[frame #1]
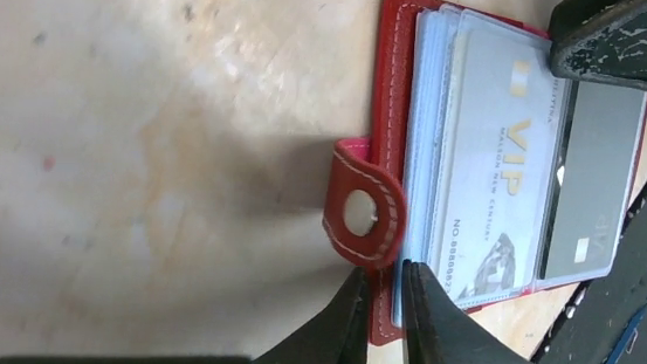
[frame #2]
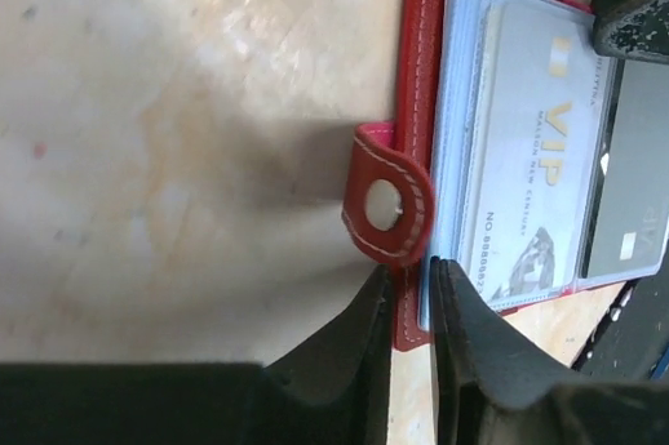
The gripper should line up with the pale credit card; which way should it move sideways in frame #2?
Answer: right
